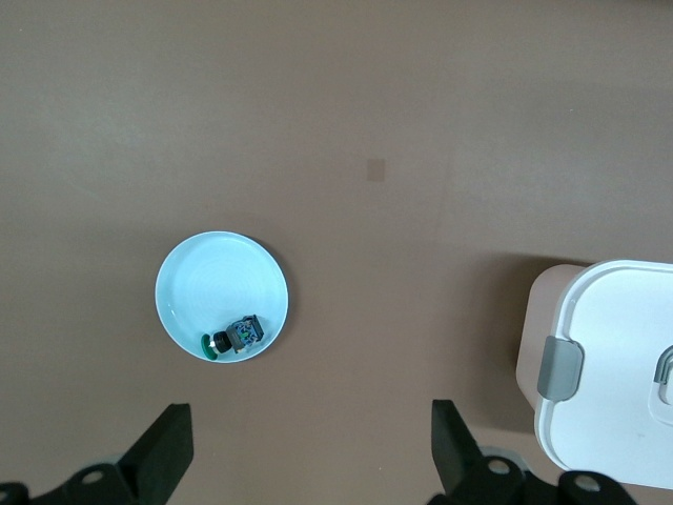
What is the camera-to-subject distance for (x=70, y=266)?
0.582 meters

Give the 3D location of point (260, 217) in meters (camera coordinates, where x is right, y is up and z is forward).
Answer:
(-0.110, 0.054, 0.561)

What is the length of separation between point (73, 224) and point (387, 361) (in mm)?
487

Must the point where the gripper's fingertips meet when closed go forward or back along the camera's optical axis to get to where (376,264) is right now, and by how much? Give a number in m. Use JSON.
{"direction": "forward", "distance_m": 0.399}

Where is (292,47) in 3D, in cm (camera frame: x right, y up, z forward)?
(-6.2, 27.3, 53.0)

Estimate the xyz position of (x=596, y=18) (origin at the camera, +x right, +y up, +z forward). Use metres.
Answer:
(0.324, 0.301, 0.510)

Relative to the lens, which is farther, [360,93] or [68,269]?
[68,269]

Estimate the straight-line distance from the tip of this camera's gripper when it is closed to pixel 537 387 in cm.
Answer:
35.4

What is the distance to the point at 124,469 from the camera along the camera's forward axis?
112mm

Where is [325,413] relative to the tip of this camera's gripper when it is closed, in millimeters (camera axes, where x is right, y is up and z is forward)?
(-11, -168, 431)

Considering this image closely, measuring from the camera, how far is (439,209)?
1.803 ft

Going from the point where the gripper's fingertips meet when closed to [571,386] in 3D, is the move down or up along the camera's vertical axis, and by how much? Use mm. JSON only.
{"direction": "down", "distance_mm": 71}

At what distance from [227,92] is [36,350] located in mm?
474

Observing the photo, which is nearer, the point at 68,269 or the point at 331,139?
the point at 331,139

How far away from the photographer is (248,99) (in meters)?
0.541

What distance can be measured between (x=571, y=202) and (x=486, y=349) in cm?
23.0

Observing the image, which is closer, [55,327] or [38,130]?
[38,130]

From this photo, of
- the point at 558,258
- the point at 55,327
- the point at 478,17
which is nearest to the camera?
the point at 478,17

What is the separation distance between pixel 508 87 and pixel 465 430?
20.33 inches

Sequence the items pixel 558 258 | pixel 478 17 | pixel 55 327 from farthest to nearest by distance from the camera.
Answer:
pixel 55 327 → pixel 558 258 → pixel 478 17

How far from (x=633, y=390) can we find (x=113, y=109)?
2.331 ft

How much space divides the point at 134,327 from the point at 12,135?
31.4cm

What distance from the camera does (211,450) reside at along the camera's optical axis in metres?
0.611

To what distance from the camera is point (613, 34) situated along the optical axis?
0.511m

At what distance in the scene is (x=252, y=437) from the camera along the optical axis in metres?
0.605

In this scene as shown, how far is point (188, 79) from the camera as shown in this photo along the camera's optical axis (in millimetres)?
541

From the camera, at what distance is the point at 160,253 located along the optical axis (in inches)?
22.60
